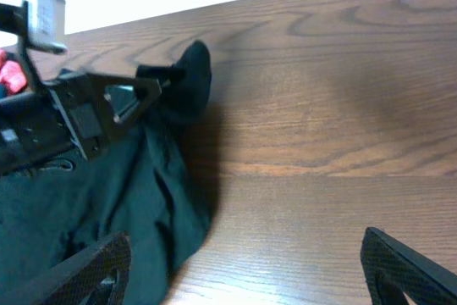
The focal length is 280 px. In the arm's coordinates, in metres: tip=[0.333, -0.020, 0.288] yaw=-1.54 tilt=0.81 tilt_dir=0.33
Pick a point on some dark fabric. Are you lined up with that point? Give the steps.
Dark fabric: at (129, 191)
Where the gripper would land if lowered straight down: (308, 248)
Error right in the image ≈ -0.262 m
Error up in the image ≈ 0.080 m
Image right, in the arm's axes = (cos(yaw), sin(yaw)) = (cos(-1.54), sin(-1.54)) = (0.031, -1.000)
Image up, in the arm's axes = (-sin(yaw), cos(yaw)) = (1.000, 0.031)
Move = error right * image right + error up * image up = -0.262 * (0.031, -1.000) + 0.080 * (1.000, 0.031) = (0.072, 0.264) m
Goal = tip + move = (0.333, -0.020) + (0.072, 0.264) = (0.405, 0.244) m
Distance to move = sqrt(0.072^2 + 0.264^2) = 0.274 m
Lined up (within 0.02 m)? 0.274 >= 0.02, so no
